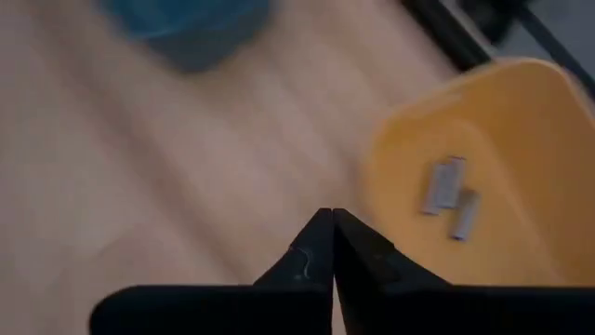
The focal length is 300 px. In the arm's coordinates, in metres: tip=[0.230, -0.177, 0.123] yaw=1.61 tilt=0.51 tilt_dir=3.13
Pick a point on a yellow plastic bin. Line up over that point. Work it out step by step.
Yellow plastic bin: at (521, 112)
Spot straight below the gripper: (308, 218)
Gap right in the image ≈ 0.144 m
Gap up in the image ≈ 0.072 m
Image right, in the arm's axes = (cos(yaw), sin(yaw)) = (cos(1.61), sin(1.61)) = (-0.039, 0.999)
Image up, in the arm's axes = (-sin(yaw), cos(yaw)) = (-0.999, -0.039)
Move = gap right × image right + gap up × image up = 0.144 × (-0.039, 0.999) + 0.072 × (-0.999, -0.039) = (-0.078, 0.141) m
Target = tip + move = (0.230, -0.177) + (-0.078, 0.141) = (0.152, -0.036) m
Distance to move = √((-0.078)² + 0.141²) = 0.161 m
Lined up already (within 0.02 m)? 0.161 ≥ 0.02, so no
